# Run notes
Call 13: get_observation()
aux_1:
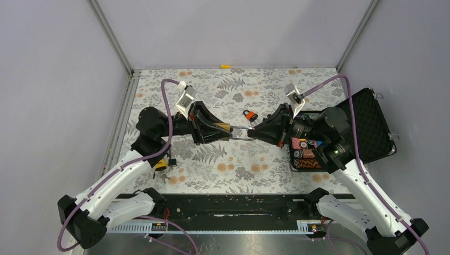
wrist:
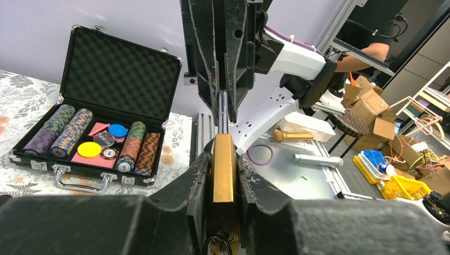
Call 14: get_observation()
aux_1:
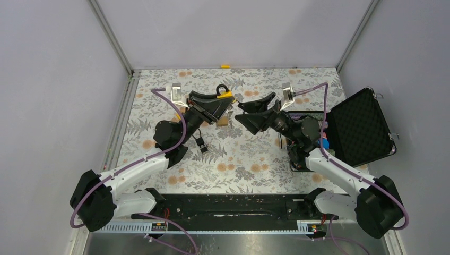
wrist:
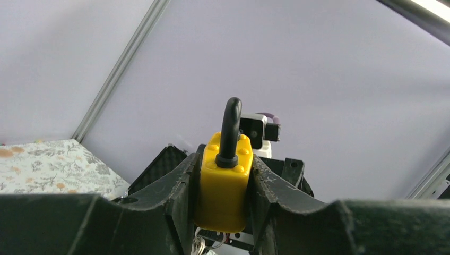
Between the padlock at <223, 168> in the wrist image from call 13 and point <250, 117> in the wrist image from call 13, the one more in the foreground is the padlock at <223, 168> in the wrist image from call 13.
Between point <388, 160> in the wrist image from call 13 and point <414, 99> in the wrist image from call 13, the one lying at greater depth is point <414, 99> in the wrist image from call 13.
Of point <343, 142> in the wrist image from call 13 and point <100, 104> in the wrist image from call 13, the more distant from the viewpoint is point <343, 142> in the wrist image from call 13.
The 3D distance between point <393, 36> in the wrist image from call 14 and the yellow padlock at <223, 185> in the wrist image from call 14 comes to 829 mm.
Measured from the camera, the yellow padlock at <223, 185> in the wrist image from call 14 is 105 mm away.
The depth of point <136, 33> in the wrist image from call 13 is 682 mm.
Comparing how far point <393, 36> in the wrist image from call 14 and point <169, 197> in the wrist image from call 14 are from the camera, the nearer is point <169, 197> in the wrist image from call 14.
